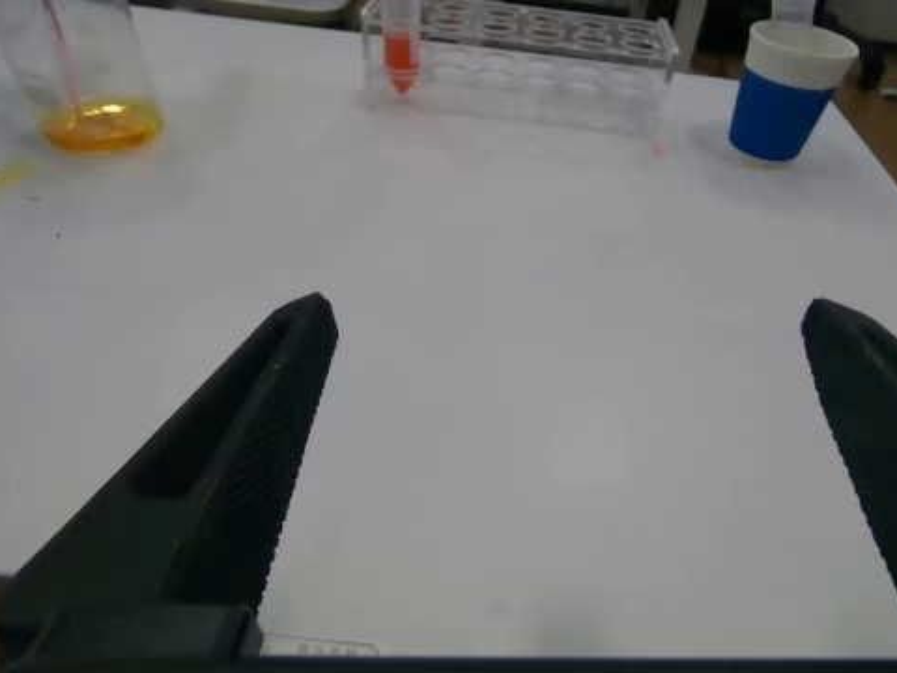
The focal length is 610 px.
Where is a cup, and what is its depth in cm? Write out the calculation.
Position in the image: (800, 57)
Endpoints: (741, 83), (827, 100)
Size in pixels = sqrt((827 - 741)**2 + (100 - 83)**2) = 88 px
Real size ~ 6.3 cm
Distance = focal length * real size / size in pixels = 610 * 6.3 / 88 = 43.7 cm
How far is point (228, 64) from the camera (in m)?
0.537
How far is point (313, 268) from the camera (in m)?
0.348
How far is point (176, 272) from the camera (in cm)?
33.4
